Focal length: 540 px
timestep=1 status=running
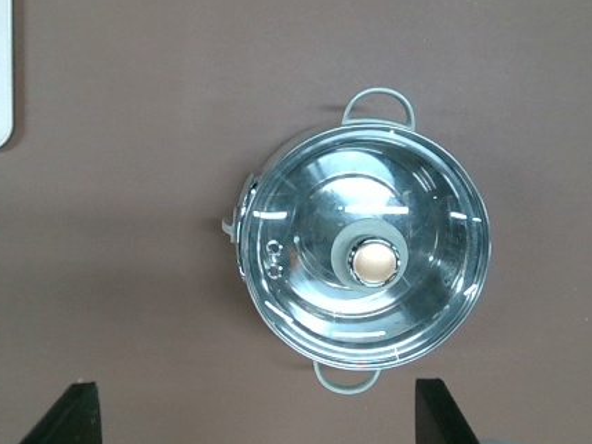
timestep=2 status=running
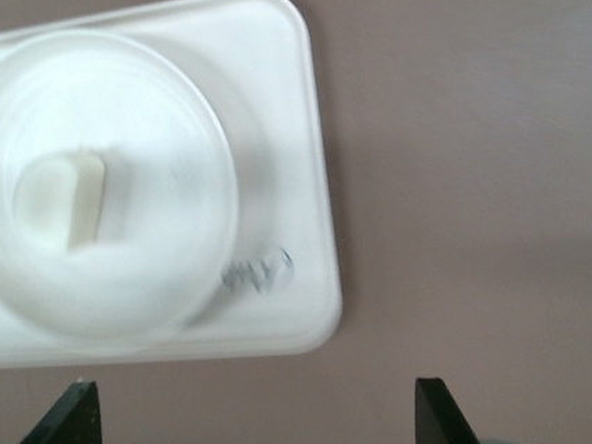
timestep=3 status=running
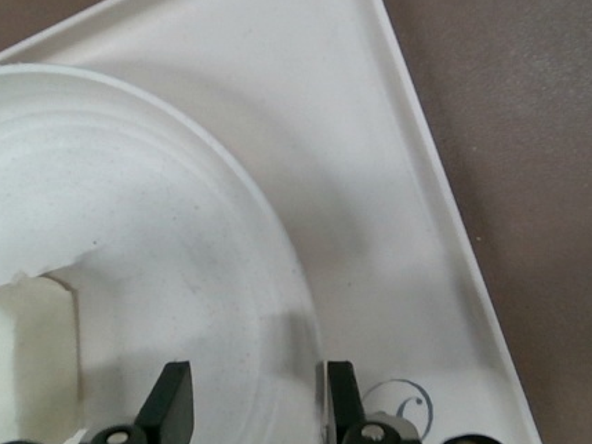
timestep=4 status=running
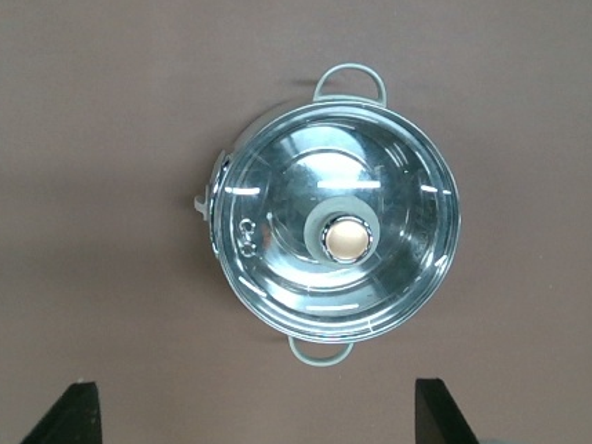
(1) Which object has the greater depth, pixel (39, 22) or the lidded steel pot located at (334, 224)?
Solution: Pixel (39, 22)
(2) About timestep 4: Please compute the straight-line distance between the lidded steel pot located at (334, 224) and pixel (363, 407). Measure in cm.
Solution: 34.2 centimeters
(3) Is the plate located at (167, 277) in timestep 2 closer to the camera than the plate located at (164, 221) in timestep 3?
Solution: No
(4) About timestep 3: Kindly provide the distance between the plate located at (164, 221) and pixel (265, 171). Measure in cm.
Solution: 4.0 centimeters
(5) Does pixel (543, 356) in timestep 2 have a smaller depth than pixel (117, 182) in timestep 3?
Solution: No
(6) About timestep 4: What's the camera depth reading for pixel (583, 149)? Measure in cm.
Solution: 65.7 centimeters
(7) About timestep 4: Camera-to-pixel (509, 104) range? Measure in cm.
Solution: 63.8 centimeters
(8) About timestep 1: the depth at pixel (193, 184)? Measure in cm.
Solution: 63.2 centimeters
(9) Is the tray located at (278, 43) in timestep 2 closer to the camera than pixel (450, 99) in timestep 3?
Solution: No
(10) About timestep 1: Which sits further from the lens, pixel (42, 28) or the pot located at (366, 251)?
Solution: Pixel (42, 28)
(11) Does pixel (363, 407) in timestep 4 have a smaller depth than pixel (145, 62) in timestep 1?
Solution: No
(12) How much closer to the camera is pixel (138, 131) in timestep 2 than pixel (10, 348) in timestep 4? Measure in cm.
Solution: 31.9 centimeters
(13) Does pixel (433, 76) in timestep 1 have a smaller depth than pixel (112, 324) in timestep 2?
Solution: No
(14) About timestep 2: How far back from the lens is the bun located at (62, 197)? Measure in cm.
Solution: 31.2 centimeters
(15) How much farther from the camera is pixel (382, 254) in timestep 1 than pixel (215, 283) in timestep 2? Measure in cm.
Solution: 11.8 centimeters
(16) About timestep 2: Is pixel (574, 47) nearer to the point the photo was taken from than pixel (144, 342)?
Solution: Yes
